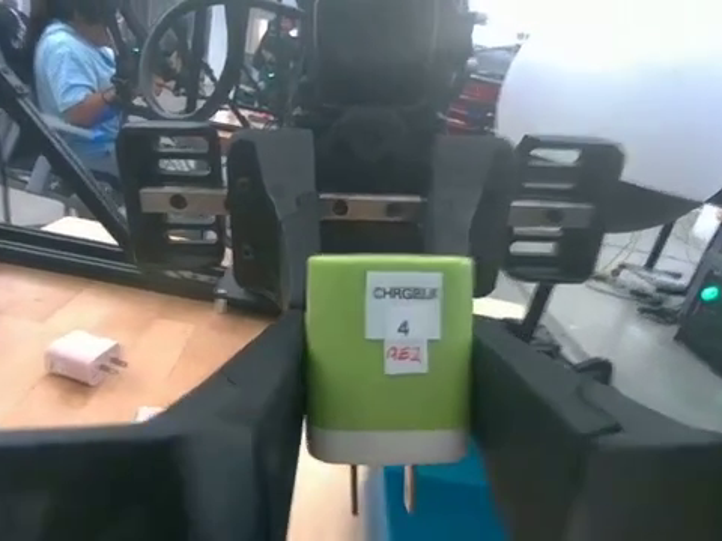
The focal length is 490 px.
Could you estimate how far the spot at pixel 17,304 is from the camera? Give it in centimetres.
approximately 49.4 cm
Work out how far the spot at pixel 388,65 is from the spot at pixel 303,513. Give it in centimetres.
approximately 29.6 cm
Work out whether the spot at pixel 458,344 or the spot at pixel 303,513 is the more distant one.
the spot at pixel 303,513
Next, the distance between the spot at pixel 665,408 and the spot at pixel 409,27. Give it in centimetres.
approximately 288.1 cm
